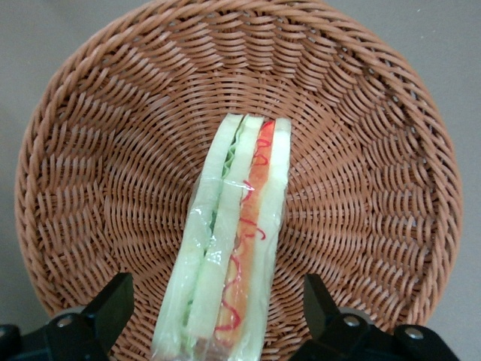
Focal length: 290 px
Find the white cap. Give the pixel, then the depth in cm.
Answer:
Not in this picture
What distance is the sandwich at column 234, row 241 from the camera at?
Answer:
14.3 centimeters
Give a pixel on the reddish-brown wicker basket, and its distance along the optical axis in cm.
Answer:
column 121, row 150, 22.9 centimeters
